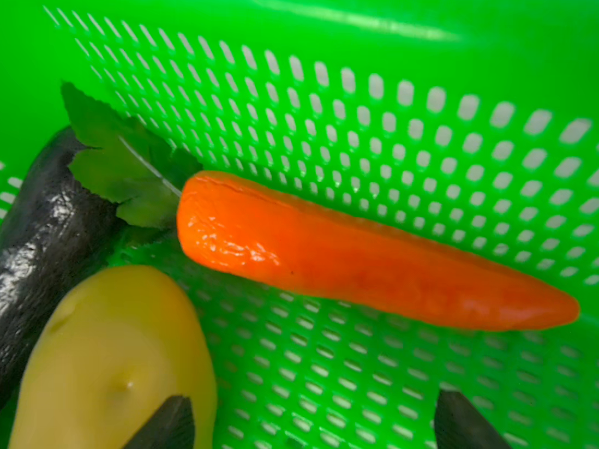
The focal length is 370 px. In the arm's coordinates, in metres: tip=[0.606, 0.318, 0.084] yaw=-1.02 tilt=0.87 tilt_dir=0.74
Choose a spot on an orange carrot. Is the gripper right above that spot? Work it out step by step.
Orange carrot: at (252, 232)
Spot straight below the gripper: (334, 393)
Offset right in the picture ~ -0.024 m
Offset up in the picture ~ 0.052 m
Picture right, in the arm's axes = (cos(yaw), sin(yaw)) = (cos(-1.02), sin(-1.02)) = (0.523, -0.852)
Picture up, in the arm's axes = (-sin(yaw), cos(yaw)) = (0.852, 0.523)
Move = offset right * picture right + offset up * picture up = -0.024 * (0.523, -0.852) + 0.052 * (0.852, 0.523) = (0.032, 0.048) m
Goal = tip + move = (0.606, 0.318) + (0.032, 0.048) = (0.638, 0.366) m
Length of the move = sqrt(0.032**2 + 0.048**2) = 0.058 m
Lined up (within 0.02 m)? 0.058 >= 0.02, so no
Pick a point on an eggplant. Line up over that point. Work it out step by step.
Eggplant: at (59, 229)
Spot straight below the gripper: (334, 393)
Offset right in the picture ~ -0.108 m
Offset up in the picture ~ 0.058 m
Picture right, in the arm's axes = (cos(yaw), sin(yaw)) = (cos(-1.02), sin(-1.02)) = (0.523, -0.852)
Picture up, in the arm's axes = (-sin(yaw), cos(yaw)) = (0.852, 0.523)
Move = offset right * picture right + offset up * picture up = -0.108 * (0.523, -0.852) + 0.058 * (0.852, 0.523) = (-0.007, 0.122) m
Goal = tip + move = (0.606, 0.318) + (-0.007, 0.122) = (0.599, 0.440) m
Length of the move = sqrt((-0.007)**2 + 0.122**2) = 0.122 m
Lined up already (within 0.02 m)? 0.122 >= 0.02, so no
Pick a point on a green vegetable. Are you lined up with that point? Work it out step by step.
Green vegetable: at (132, 170)
Spot straight below the gripper: (334, 393)
Offset right in the picture ~ -0.075 m
Offset up in the picture ~ 0.079 m
Picture right, in the arm's axes = (cos(yaw), sin(yaw)) = (cos(-1.02), sin(-1.02)) = (0.523, -0.852)
Picture up, in the arm's axes = (-sin(yaw), cos(yaw)) = (0.852, 0.523)
Move = offset right * picture right + offset up * picture up = -0.075 * (0.523, -0.852) + 0.079 * (0.852, 0.523) = (0.028, 0.105) m
Goal = tip + move = (0.606, 0.318) + (0.028, 0.105) = (0.634, 0.423) m
Length of the move = sqrt(0.028**2 + 0.105**2) = 0.109 m
Lined up (within 0.02 m)? 0.109 >= 0.02, so no
